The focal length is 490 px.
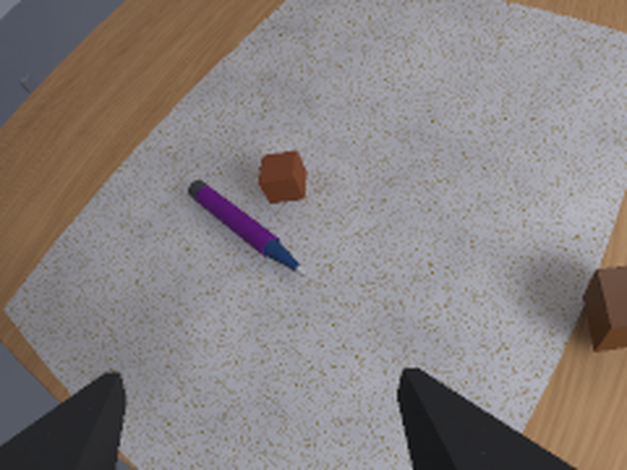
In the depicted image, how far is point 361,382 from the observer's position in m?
0.23

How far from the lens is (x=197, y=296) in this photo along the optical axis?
0.954 ft

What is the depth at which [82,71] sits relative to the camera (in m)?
0.52

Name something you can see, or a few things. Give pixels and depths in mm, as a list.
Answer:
- block (283, 176): 293 mm
- cube (623, 306): 188 mm
- marker (244, 225): 293 mm

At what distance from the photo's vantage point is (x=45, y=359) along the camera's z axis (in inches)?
11.65

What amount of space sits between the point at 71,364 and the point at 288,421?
159 millimetres

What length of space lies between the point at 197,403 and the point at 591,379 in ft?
0.68

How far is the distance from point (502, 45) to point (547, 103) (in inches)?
2.86

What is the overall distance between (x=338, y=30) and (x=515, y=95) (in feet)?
0.57

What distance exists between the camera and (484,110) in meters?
0.31

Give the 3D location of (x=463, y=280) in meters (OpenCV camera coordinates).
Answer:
(0.080, 0.024, 0.250)

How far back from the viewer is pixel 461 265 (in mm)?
256

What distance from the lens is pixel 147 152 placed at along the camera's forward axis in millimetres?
385

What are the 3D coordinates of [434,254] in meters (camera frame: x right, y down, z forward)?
(0.067, 0.010, 0.264)

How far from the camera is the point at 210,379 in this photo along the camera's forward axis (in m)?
0.26
